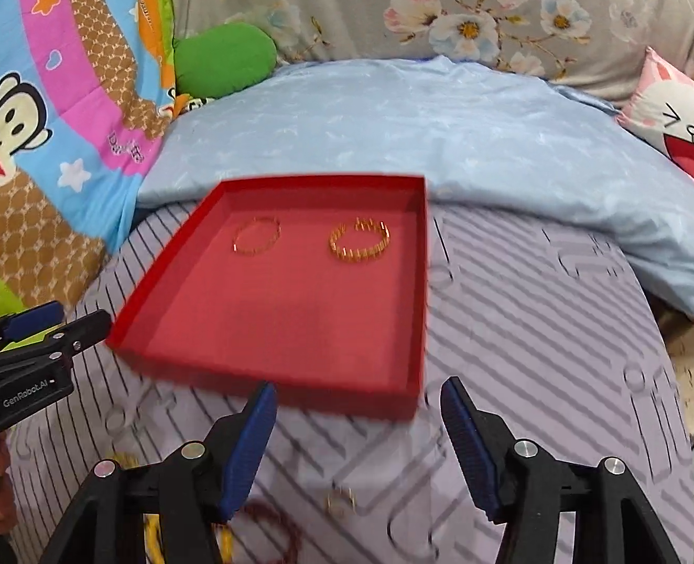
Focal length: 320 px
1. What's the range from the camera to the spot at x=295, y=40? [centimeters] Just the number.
85.9
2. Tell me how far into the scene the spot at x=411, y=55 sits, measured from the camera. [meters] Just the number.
0.858
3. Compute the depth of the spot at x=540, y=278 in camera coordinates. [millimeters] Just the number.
271
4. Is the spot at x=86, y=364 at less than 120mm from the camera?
No
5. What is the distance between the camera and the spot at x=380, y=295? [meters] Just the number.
0.273
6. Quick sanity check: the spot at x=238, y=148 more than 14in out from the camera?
Yes
